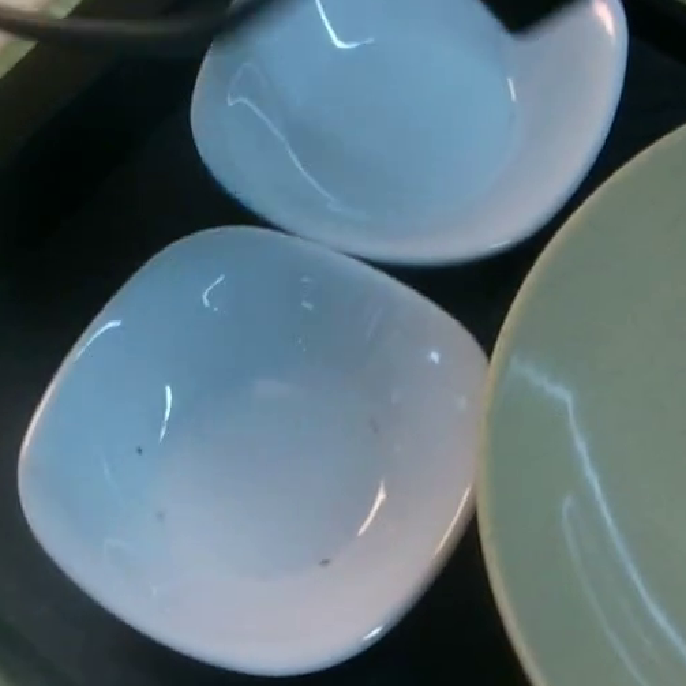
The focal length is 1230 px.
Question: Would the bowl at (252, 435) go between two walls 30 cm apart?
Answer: Yes.

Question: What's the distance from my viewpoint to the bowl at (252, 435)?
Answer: 15.2 in.

